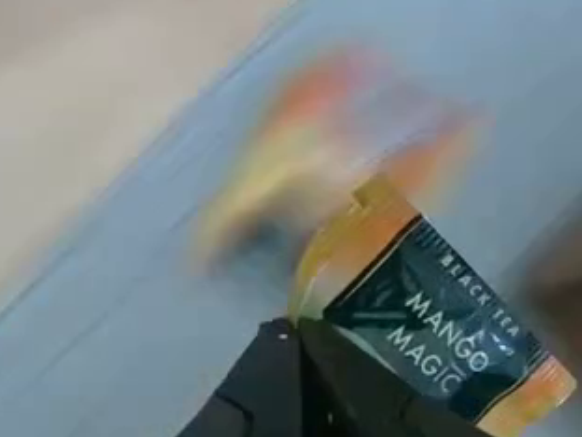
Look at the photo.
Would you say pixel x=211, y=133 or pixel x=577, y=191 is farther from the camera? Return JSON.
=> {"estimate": "pixel x=577, y=191"}
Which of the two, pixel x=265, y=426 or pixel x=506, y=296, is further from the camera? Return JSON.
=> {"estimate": "pixel x=506, y=296"}
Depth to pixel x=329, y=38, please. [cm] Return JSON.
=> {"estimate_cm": 20.4}
